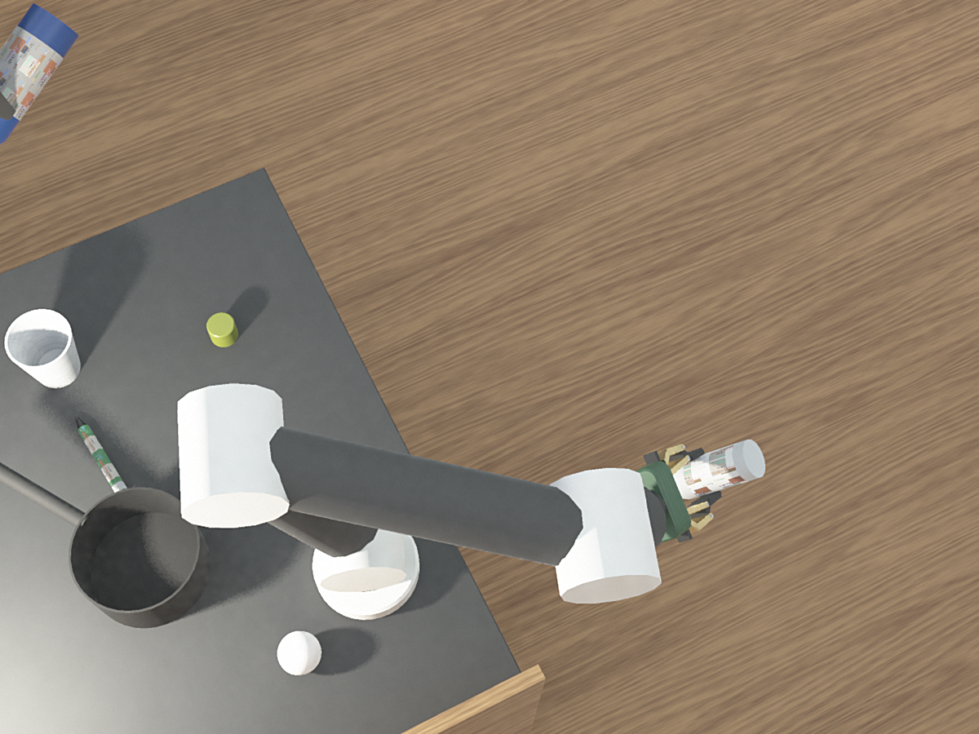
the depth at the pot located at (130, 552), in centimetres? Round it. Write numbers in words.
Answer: One hundred eighty-one centimetres
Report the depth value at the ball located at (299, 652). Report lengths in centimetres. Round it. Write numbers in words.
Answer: One hundred seventy centimetres
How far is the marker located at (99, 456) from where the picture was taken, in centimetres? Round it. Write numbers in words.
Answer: One hundred eighty-five centimetres
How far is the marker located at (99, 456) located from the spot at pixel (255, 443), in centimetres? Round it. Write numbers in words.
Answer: Sixty-one centimetres
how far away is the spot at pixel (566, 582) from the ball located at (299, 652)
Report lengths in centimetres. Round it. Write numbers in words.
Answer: Forty-eight centimetres
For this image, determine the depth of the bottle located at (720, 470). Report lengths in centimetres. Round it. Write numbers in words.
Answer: One hundred fifty-eight centimetres
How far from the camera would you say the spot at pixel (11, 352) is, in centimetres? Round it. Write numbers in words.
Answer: One hundred eighty-four centimetres
